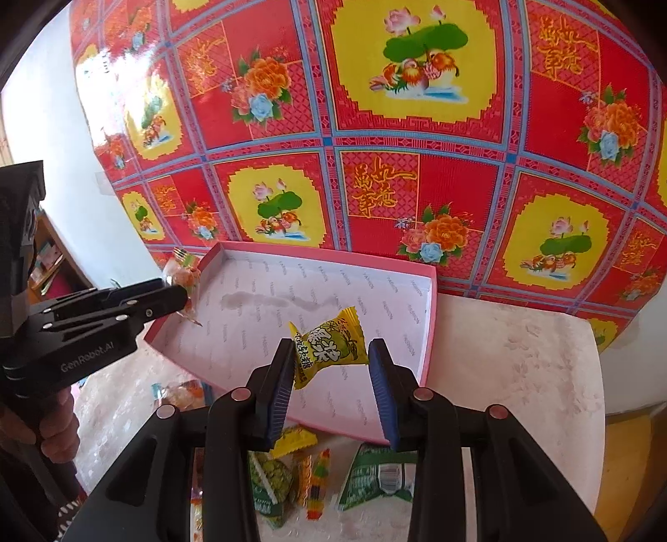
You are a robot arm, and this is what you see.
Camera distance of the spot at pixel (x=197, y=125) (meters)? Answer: The spot at pixel (x=197, y=125) has a depth from the camera of 0.202 meters.
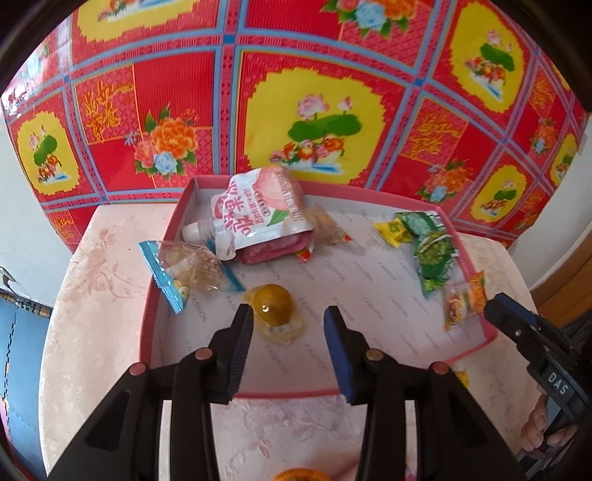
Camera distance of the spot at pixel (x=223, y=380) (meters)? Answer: The spot at pixel (x=223, y=380) has a depth from the camera of 0.065 meters.
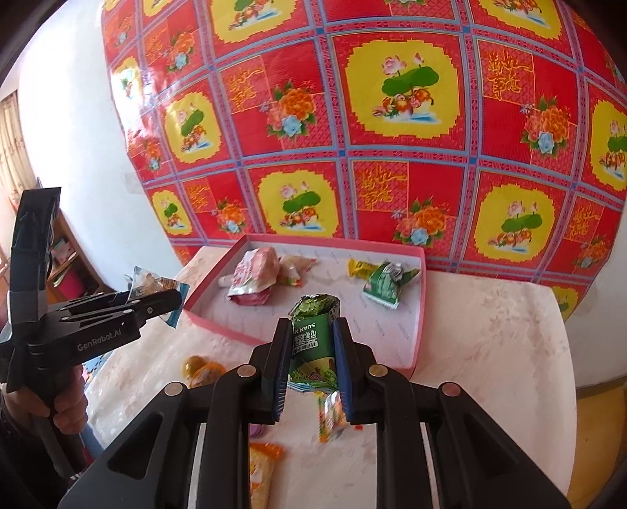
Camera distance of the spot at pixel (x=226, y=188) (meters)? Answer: The spot at pixel (x=226, y=188) has a depth from the camera of 0.340 meters.
